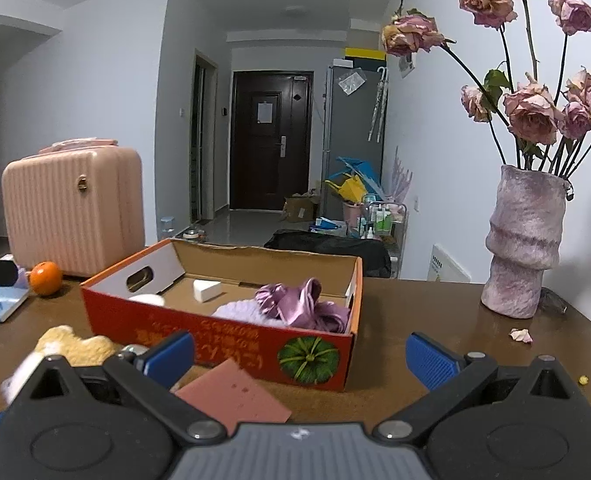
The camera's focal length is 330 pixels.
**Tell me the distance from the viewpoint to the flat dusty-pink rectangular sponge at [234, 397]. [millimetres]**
218 millimetres

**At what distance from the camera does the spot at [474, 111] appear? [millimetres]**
458 millimetres

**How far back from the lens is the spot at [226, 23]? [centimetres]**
360.7 centimetres

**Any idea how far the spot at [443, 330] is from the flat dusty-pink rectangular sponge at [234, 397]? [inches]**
12.7 inches

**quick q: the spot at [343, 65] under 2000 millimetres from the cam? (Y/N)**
N

